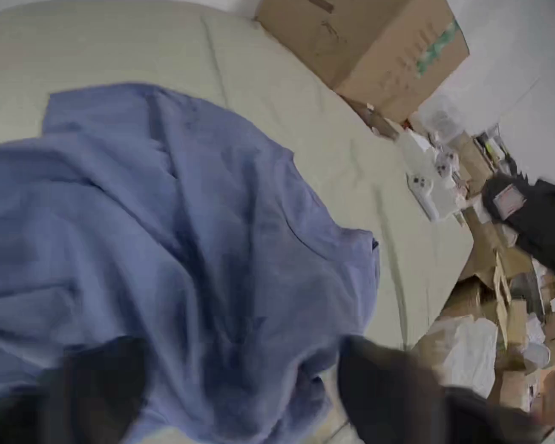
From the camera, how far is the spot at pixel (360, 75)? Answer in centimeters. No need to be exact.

62 cm

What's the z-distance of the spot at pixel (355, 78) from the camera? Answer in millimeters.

627 mm

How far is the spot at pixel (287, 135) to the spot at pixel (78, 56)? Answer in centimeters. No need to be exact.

38 cm

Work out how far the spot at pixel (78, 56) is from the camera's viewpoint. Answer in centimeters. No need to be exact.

24 cm

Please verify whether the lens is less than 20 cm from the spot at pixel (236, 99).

No

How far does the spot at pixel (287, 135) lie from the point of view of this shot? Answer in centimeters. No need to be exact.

36 cm

